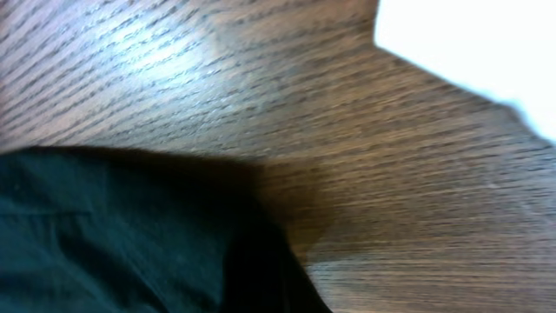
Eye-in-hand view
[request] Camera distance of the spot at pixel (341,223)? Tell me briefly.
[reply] 8.2cm or so.
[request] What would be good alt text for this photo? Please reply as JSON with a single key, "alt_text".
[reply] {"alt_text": "Dark crumpled cloth and the edge of a white object on a brown wood-grain surface, seen up close"}
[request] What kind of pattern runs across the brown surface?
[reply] It has a streaky wood grain with many short, fine lines.
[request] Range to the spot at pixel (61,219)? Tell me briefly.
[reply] Estimated at 11.3cm.
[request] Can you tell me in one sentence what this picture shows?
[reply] It's a close-up of a brown wood-grain surface with dark, crumpled fabric at the lower left and part of a plain white object at the upper right.
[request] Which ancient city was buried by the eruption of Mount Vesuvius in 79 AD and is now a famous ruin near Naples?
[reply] Pompeii
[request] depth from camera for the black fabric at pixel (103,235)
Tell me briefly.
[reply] 10.9cm, roughly.
